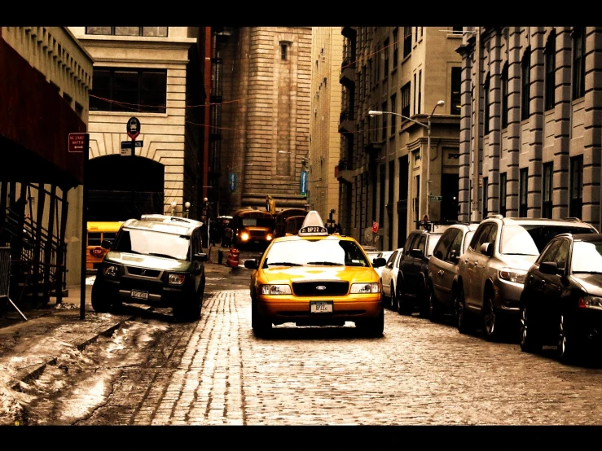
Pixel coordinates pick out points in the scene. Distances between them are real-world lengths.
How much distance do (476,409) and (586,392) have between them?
1.80 meters

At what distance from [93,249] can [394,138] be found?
24.2 m

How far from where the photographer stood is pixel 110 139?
196 ft

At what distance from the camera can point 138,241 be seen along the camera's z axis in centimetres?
2381

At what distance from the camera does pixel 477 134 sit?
124 ft

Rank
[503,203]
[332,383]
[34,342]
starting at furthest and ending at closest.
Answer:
[503,203], [34,342], [332,383]

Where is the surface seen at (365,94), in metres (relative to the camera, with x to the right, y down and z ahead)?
(4.35, -8.83, 78.69)

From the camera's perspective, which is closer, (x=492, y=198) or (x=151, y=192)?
(x=492, y=198)

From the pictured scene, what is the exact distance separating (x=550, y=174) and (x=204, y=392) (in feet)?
91.6

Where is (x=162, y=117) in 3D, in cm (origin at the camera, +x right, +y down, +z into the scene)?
(-722, -563, 6072)

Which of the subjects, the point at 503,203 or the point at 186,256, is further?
the point at 503,203

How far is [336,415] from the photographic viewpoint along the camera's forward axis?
9.63m

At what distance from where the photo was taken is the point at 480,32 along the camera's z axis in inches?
1636

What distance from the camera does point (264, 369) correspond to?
1337cm

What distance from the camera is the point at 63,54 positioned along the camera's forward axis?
31766 mm

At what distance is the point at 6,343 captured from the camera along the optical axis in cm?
1444

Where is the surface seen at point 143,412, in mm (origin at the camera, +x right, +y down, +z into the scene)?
(-1339, 1592, 9922)

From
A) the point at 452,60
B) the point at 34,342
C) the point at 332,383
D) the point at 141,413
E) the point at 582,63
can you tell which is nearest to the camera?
the point at 141,413

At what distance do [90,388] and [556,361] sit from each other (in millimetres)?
5985

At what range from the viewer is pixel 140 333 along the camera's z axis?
1930 centimetres

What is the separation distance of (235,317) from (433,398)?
1364 centimetres

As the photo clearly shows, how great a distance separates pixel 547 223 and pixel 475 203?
18217 mm

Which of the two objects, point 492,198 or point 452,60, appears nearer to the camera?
point 492,198
